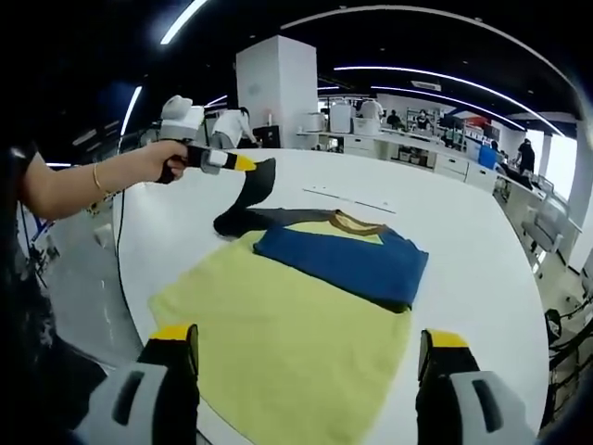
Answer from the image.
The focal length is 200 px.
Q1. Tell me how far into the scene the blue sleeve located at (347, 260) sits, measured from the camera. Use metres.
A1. 0.318 m.

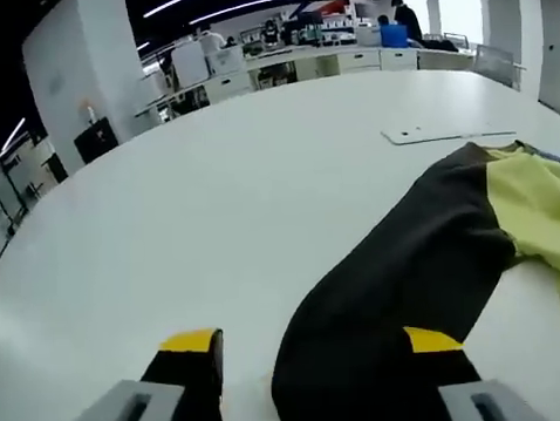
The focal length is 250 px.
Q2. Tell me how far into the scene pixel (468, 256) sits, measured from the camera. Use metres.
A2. 0.154 m.

